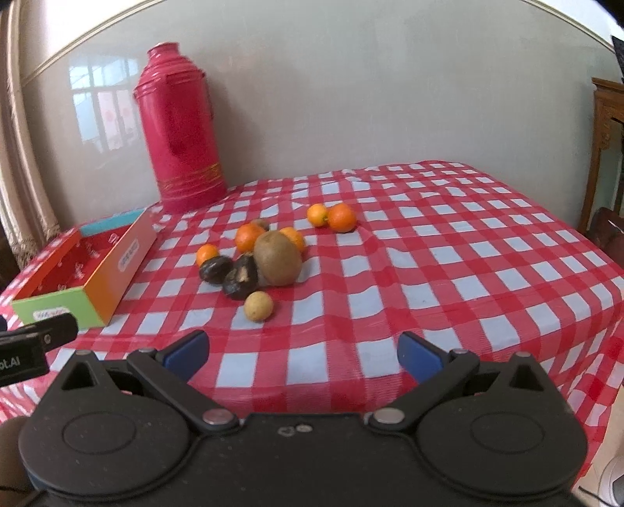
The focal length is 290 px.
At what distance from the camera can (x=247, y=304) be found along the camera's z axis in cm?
24.9

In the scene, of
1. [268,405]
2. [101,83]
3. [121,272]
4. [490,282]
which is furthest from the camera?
[101,83]

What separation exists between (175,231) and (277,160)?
29.7 centimetres

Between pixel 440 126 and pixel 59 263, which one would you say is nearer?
pixel 59 263

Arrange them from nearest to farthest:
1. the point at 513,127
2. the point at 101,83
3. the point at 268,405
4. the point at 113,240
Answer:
the point at 268,405 → the point at 113,240 → the point at 101,83 → the point at 513,127

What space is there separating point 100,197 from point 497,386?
88.9 centimetres

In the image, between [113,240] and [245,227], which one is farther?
[113,240]

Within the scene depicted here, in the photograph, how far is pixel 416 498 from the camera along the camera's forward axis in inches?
1.31

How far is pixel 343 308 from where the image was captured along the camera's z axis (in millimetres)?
254

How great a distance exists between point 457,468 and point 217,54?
2.358ft

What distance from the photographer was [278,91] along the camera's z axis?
0.556m

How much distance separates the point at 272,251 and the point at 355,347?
11.6cm

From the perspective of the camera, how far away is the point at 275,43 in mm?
495

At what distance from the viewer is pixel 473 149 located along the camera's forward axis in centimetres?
61.3

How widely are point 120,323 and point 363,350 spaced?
0.848ft

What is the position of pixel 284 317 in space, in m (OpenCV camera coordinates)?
(-0.017, 0.047, 0.256)

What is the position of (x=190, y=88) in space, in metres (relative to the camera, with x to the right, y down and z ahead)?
(-0.211, -0.327, 0.437)

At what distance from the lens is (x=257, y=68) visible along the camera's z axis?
0.524 metres

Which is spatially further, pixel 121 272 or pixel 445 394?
pixel 121 272

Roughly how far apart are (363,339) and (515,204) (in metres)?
0.388

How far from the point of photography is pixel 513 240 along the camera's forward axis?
302 mm

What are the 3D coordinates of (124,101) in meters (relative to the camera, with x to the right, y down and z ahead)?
(-0.445, -0.403, 0.530)

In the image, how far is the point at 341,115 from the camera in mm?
585
